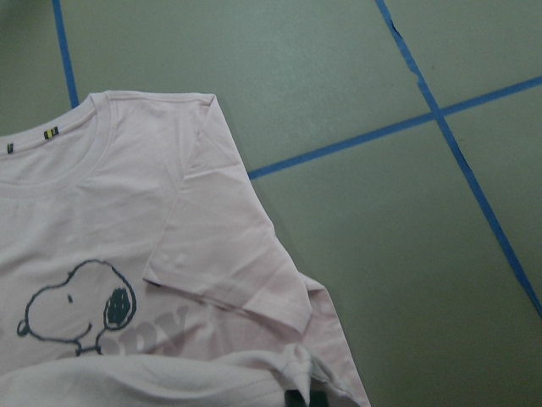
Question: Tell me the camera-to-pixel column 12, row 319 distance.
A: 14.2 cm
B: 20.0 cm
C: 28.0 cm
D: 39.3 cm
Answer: D: 39.3 cm

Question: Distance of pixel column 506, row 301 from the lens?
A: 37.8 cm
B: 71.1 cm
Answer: A: 37.8 cm

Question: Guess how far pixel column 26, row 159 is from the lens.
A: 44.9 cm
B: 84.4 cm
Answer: A: 44.9 cm

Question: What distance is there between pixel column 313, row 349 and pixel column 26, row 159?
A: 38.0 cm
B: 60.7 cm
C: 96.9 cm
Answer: A: 38.0 cm

